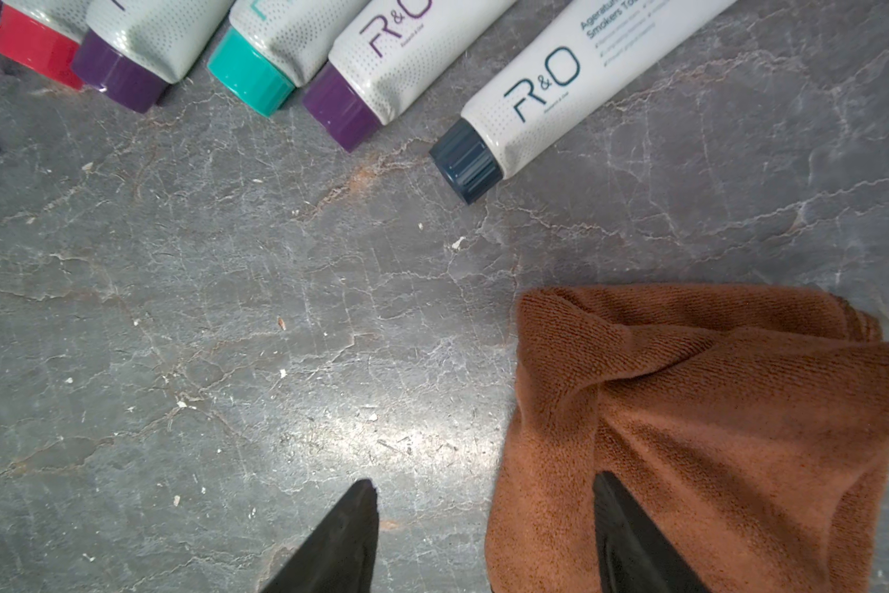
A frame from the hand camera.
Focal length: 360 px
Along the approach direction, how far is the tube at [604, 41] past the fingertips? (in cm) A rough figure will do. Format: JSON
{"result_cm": 10}
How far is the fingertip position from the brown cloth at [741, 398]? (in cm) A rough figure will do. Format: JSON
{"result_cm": 11}
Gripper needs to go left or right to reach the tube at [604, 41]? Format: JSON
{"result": "right"}
